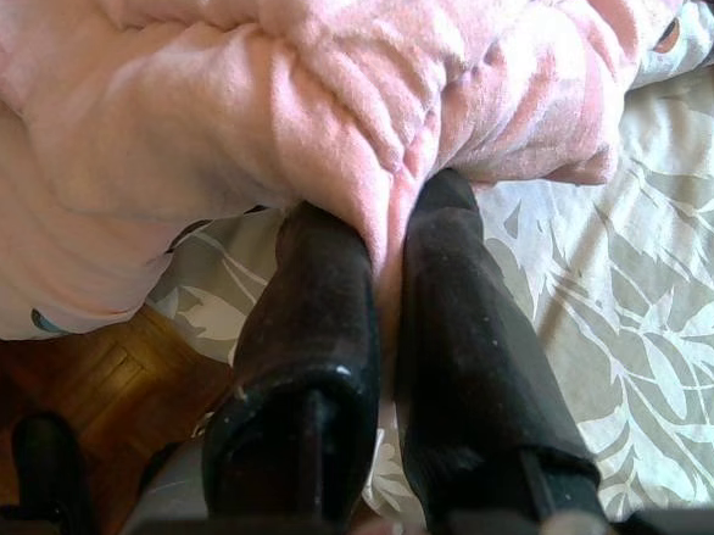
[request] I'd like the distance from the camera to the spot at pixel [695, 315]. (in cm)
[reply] approx. 28 cm
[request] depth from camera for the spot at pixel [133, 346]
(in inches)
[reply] approx. 27 in
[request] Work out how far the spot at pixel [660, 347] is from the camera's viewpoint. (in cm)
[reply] approx. 27 cm
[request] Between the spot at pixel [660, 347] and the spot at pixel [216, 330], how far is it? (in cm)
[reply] approx. 25 cm
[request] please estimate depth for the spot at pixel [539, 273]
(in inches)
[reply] approx. 10 in
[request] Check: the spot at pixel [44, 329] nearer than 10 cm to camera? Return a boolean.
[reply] false
